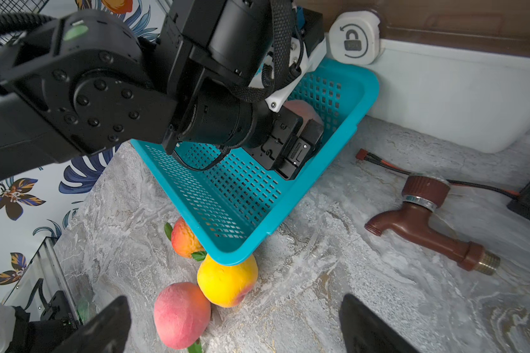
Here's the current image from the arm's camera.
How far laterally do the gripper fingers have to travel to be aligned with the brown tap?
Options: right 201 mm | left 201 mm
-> right 201 mm
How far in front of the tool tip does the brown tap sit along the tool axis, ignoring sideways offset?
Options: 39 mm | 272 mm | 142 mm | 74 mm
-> 142 mm
